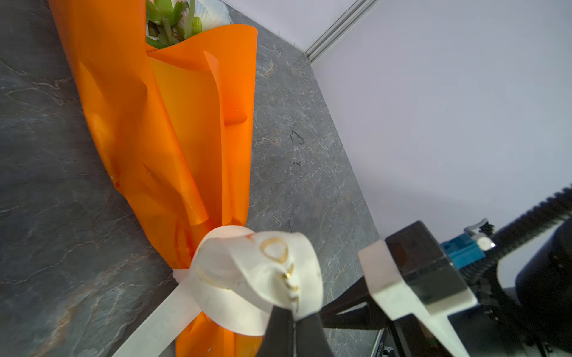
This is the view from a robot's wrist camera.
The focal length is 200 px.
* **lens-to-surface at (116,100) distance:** 0.146 m
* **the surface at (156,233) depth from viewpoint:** 0.166 m
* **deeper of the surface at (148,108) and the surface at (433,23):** The surface at (433,23)
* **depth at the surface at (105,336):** 0.150 m
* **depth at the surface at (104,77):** 0.140 m
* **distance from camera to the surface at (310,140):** 0.483 m
